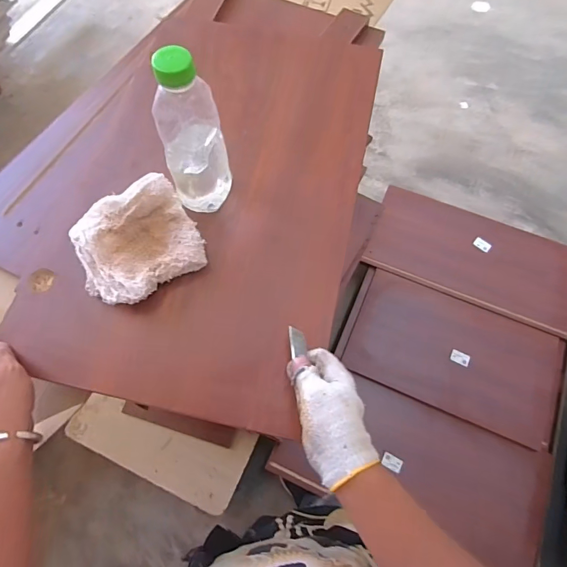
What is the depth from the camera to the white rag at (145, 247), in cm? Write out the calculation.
Opposite edges: (85, 288), (198, 229)
Actual size across the line of sight ≈ 17.2 cm
Size in the image = √((198 - 85)² + (288 - 229)²) = 127 px
Focal length ≈ 400 px
Depth = focal length × actual size / size in the image = 400 × 17.2 / 127 = 54.2 cm
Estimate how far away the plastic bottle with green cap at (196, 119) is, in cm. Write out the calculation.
Opposite edges: (165, 45), (214, 212)
Actual size across the line of sight ≈ 21.3 cm
Size in the image = √((214 - 165)² + (212 - 45)²) = 174 px
Depth = focal length × actual size / size in the image = 400 × 21.3 / 174 = 49.0 cm
